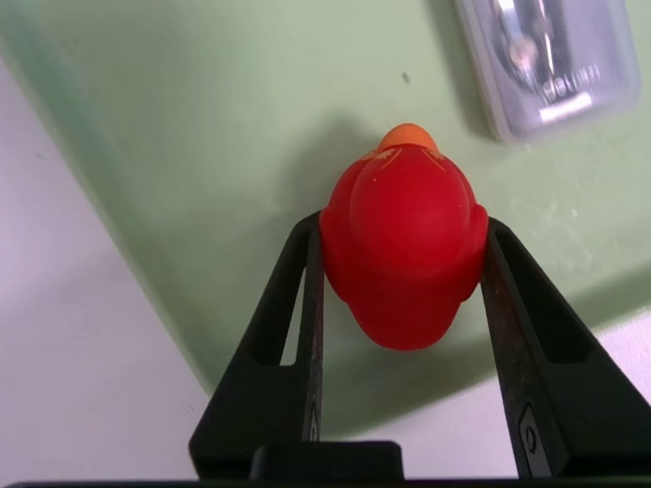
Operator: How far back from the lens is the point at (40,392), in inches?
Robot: 5.9 inches
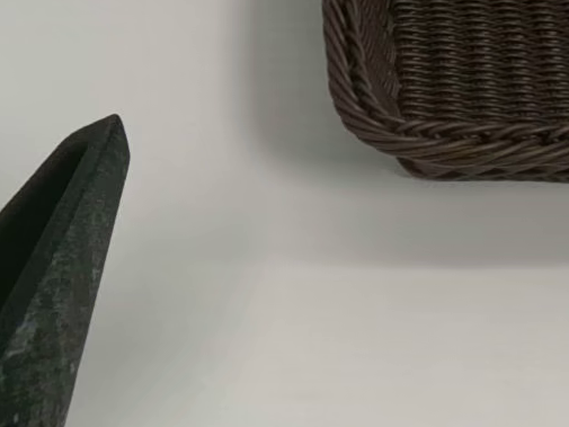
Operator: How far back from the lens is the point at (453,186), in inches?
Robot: 15.1 inches
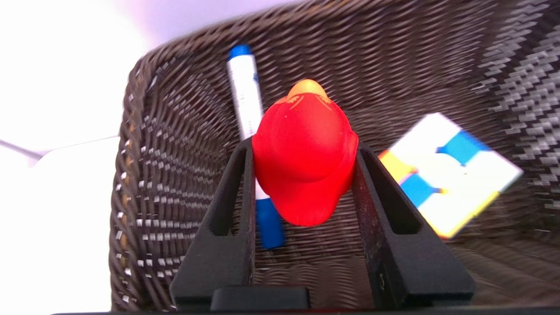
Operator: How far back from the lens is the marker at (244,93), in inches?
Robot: 7.4 inches
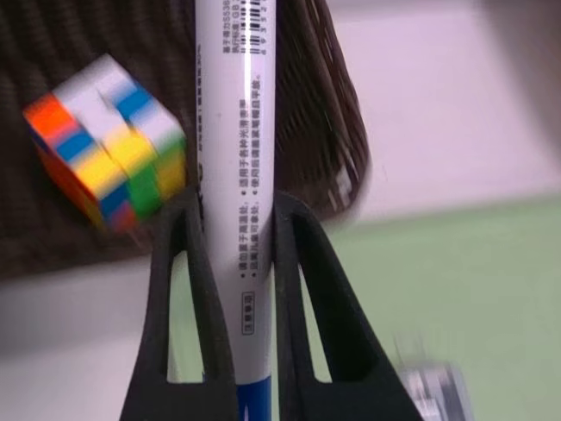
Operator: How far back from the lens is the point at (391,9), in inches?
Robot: 16.5 inches
